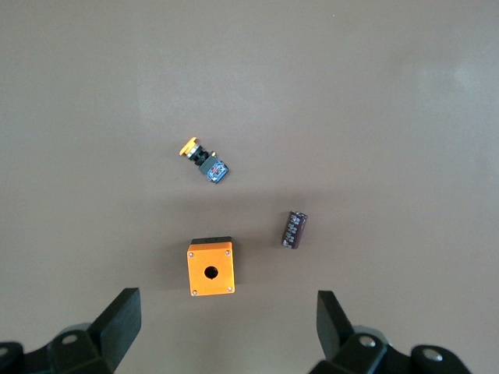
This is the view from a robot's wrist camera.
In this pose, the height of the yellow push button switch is 6.2 centimetres.
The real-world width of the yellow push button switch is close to 7.3 centimetres.
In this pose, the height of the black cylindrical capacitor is 2.7 centimetres.
